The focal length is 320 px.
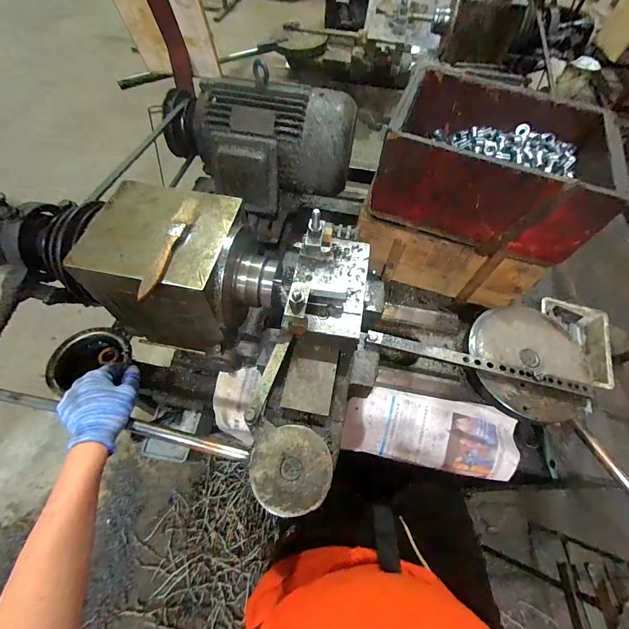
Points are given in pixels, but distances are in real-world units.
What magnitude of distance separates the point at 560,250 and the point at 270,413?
53.5 cm

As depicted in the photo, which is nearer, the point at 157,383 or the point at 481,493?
the point at 157,383

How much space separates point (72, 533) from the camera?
32.8cm

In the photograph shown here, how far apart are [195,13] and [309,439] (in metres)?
0.852

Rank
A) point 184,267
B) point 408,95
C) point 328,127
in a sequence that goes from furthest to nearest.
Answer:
point 328,127
point 408,95
point 184,267

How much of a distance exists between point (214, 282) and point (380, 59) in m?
0.981

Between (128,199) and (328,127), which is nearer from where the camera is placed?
(128,199)

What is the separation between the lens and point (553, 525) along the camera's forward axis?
1.148 metres

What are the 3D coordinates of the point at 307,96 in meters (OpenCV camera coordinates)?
(-0.014, -0.402, 0.591)

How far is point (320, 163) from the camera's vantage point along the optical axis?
2.013ft

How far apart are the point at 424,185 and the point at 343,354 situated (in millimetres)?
302

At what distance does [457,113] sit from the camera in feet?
2.058

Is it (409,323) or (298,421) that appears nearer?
(298,421)

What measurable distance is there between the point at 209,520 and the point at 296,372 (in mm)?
903

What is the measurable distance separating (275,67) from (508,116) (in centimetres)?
97.4

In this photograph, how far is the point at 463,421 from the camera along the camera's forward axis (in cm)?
56.2

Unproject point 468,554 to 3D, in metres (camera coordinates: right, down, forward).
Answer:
(0.259, 0.404, 0.541)

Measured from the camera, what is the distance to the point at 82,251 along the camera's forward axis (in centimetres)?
38.6

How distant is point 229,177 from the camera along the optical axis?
599 mm

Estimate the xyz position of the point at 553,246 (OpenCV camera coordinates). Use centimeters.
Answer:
(39.4, -11.2, 53.0)

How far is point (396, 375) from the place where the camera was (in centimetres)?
51.0

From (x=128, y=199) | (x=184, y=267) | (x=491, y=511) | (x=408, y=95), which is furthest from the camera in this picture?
(x=491, y=511)

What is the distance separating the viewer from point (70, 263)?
14.64 inches
